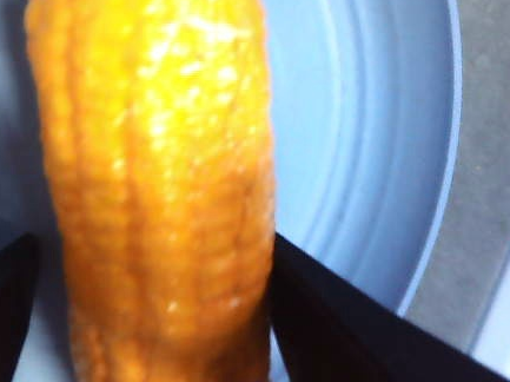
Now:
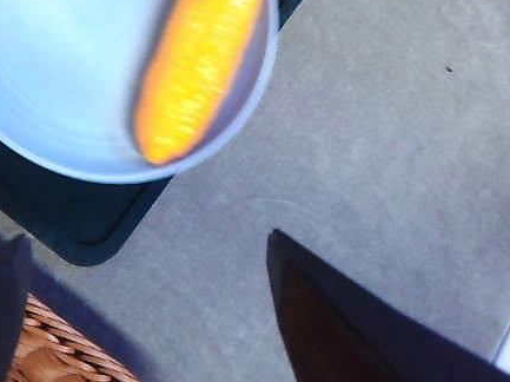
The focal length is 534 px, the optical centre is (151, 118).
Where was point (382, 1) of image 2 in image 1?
out of view
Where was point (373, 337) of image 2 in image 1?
on the gripper
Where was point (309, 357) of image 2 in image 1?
on the gripper
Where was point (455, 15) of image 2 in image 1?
out of view
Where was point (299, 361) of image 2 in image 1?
on the gripper
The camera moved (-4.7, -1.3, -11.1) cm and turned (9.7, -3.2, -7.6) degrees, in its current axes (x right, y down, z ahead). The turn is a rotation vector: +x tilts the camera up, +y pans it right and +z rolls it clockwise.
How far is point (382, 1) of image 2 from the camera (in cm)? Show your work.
In image 1: out of view, so can't triangulate
Depth ≈ 40.9 cm
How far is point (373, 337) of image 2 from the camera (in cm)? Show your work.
In image 1: it moves with the camera, so can't triangulate
Depth ≈ 7.8 cm
